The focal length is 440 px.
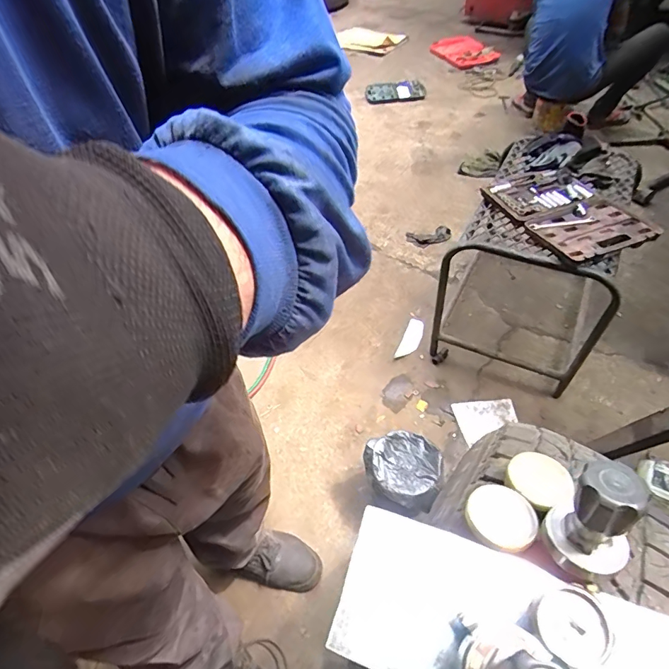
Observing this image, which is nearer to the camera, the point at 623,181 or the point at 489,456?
the point at 489,456

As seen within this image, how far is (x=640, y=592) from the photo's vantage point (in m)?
0.442

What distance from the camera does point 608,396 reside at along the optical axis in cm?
144.6

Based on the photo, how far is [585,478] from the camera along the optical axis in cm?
39.6

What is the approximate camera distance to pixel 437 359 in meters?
1.580

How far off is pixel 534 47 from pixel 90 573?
8.554ft

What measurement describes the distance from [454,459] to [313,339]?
674mm

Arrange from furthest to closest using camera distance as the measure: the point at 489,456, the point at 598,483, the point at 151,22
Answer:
1. the point at 489,456
2. the point at 598,483
3. the point at 151,22

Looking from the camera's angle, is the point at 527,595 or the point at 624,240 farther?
the point at 624,240

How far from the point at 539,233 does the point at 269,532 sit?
1.080 metres

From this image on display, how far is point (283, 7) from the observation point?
0.246 m

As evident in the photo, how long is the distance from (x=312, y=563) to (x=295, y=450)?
34.5 centimetres

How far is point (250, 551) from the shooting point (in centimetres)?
101.5

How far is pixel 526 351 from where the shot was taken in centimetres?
154.8

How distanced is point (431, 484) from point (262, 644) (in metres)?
0.553

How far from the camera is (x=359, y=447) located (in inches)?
54.21

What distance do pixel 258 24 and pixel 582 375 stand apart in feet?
5.147

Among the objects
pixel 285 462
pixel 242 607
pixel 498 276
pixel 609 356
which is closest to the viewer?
pixel 242 607

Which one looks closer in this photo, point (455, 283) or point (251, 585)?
point (251, 585)

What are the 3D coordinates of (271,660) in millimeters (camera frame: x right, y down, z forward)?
(-148, 761, 1026)

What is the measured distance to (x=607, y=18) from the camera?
1.786m

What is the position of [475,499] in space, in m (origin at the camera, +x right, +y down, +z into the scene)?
(0.152, 0.178, 0.474)

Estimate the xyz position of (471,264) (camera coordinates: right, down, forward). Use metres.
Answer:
(0.561, -0.286, 1.801)
